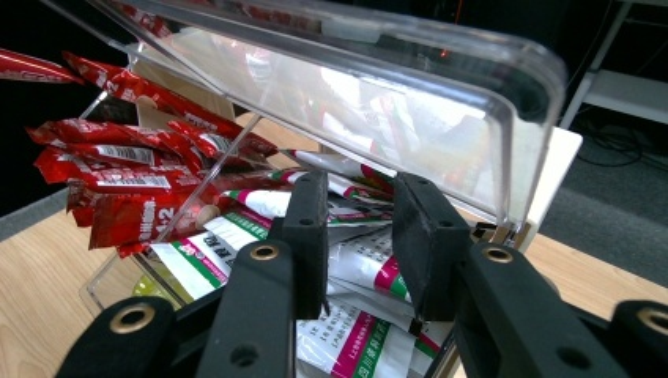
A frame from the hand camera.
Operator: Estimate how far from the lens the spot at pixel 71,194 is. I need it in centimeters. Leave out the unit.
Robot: 15.6
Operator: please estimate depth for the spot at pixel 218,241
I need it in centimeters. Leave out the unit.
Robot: 17.1
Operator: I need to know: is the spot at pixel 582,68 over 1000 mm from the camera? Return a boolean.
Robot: True
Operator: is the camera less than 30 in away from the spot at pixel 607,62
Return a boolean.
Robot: False
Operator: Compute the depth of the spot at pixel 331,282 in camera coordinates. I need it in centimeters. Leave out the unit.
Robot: 14.8
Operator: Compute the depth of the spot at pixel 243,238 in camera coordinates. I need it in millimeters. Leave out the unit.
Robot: 156
